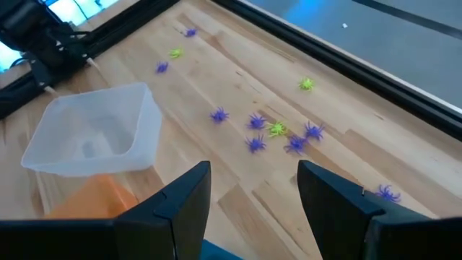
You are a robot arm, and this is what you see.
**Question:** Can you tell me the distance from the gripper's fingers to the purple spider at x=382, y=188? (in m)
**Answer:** Something like 0.239 m.

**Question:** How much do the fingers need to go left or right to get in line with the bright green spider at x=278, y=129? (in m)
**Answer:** Around 0.052 m right.

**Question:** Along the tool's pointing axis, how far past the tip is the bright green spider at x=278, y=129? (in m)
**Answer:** That'd be 0.229 m.

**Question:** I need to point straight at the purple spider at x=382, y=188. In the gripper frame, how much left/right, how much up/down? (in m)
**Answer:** Move 0.164 m right and 0.106 m down.

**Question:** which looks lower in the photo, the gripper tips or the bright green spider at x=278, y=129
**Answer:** The gripper tips are lower in the photo.

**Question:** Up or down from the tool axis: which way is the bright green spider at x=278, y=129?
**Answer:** The gripper should go down.

